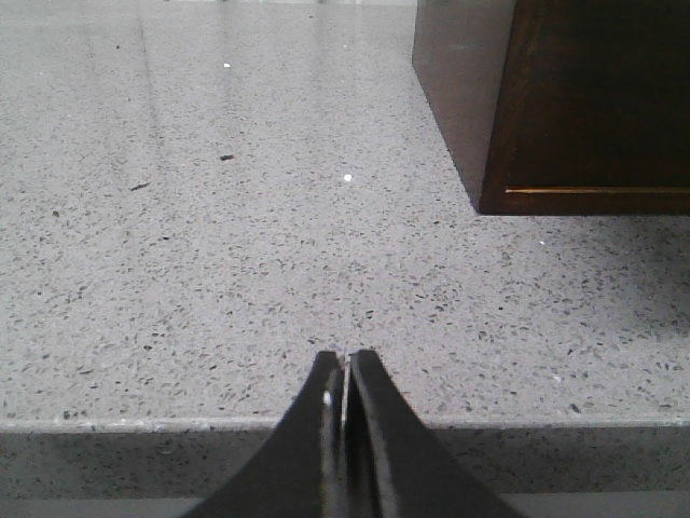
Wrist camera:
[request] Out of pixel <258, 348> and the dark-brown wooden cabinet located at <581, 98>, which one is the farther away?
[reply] The dark-brown wooden cabinet located at <581, 98>
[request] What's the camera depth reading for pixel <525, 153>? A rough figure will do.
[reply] Around 241 millimetres
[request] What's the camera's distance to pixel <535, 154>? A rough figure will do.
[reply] Around 242 millimetres
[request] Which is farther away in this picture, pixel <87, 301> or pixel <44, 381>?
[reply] Pixel <87, 301>
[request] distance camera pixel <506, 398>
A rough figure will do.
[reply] Around 170 millimetres
